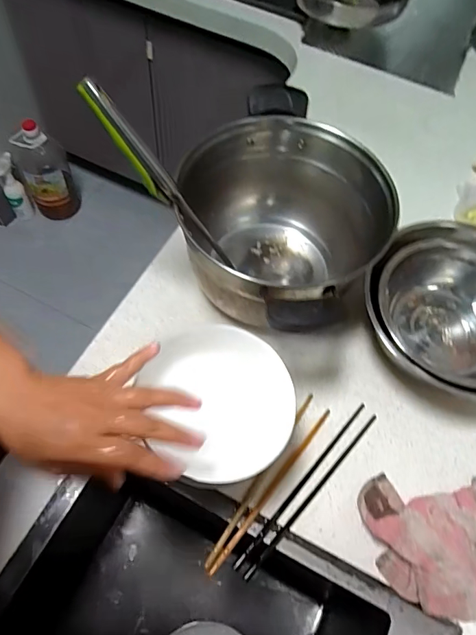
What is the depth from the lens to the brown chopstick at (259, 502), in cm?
49.5
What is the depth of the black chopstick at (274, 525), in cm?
49.4
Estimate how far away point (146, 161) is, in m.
0.45
